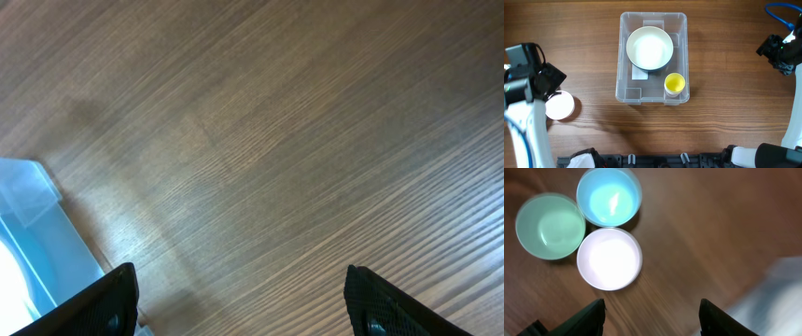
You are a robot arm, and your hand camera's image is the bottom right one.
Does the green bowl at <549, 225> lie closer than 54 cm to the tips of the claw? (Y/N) Y
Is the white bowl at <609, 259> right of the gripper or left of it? left
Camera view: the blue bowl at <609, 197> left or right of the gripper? left
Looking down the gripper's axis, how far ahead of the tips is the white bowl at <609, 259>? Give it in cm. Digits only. 22.0
